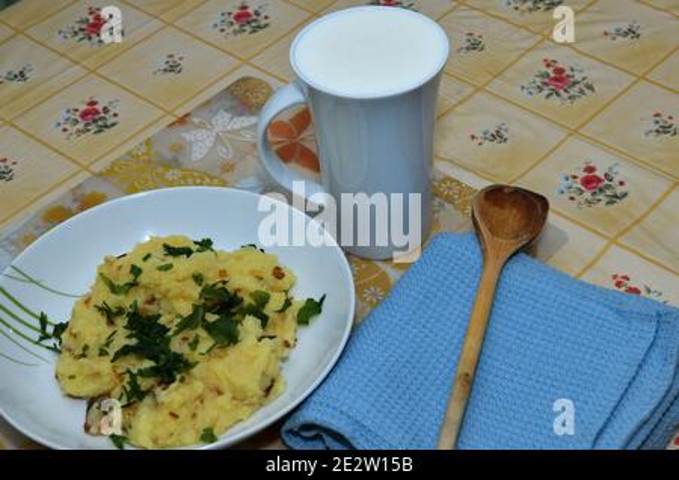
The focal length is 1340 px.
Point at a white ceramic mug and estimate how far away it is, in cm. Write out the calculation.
Position in the image: (367, 115)
Opposite edges: (364, 6), (373, 257)
Size in the image = sqrt((373 - 364)**2 + (257 - 6)**2) = 251 px
Actual size ~ 15.2 cm
Distance = focal length * actual size / size in the image = 1340 * 15.2 / 251 = 81.1 cm
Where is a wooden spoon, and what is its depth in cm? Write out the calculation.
Position in the image: (498, 243)
Opposite edges: (444, 449), (516, 189)
Size in the image = sqrt((516 - 444)**2 + (449 - 189)**2) = 270 px
Actual size ~ 16.9 cm
Distance = focal length * actual size / size in the image = 1340 * 16.9 / 270 = 83.9 cm
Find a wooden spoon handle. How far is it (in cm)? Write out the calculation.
Position in the image: (470, 355)
Opposite edges: (445, 449), (495, 260)
Size in the image = sqrt((495 - 445)**2 + (449 - 260)**2) = 196 px
Actual size ~ 11.3 cm
Distance = focal length * actual size / size in the image = 1340 * 11.3 / 196 = 77.3 cm
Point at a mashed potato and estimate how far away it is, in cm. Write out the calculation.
Position in the image: (183, 338)
Opposite edges: (59, 381), (322, 299)
Size in the image = sqrt((322 - 59)**2 + (381 - 299)**2) = 275 px
Actual size ~ 16.2 cm
Distance = focal length * actual size / size in the image = 1340 * 16.2 / 275 = 78.9 cm
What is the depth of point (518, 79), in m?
1.021
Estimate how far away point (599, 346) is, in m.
0.773
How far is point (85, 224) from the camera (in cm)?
87.4
